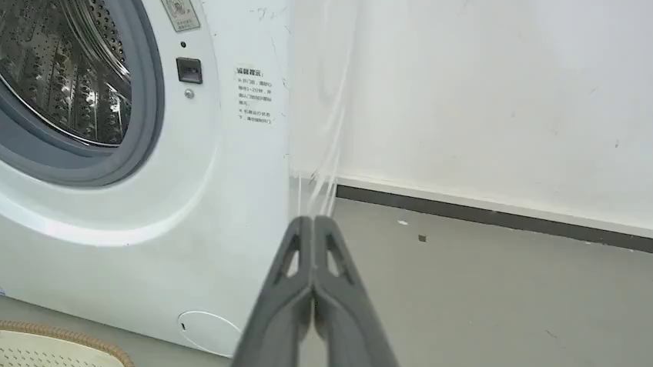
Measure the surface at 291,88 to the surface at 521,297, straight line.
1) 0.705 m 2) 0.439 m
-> 1)
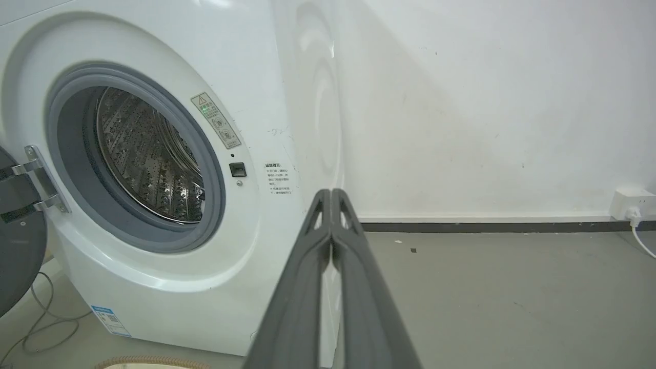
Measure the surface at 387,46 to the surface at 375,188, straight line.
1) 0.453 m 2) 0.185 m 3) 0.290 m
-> 1)
